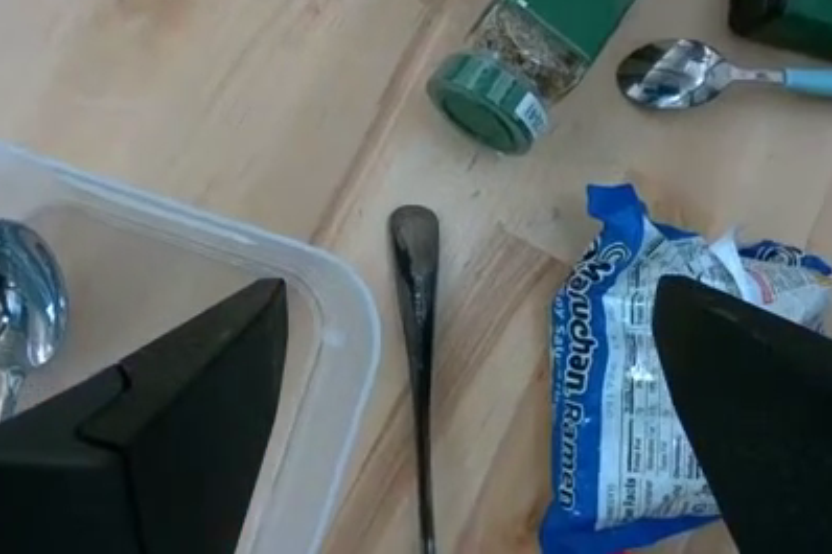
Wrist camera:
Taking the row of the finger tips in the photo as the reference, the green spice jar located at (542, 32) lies above it.
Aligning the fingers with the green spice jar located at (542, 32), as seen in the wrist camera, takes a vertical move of 1 inch up.
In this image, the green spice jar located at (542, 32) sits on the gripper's right.
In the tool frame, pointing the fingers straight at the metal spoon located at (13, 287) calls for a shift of 5 inches left and 2 inches down.
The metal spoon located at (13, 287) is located 7 inches from the end effector's fingertips.
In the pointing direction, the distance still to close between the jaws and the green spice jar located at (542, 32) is 6 inches.
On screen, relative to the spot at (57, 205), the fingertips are lower.
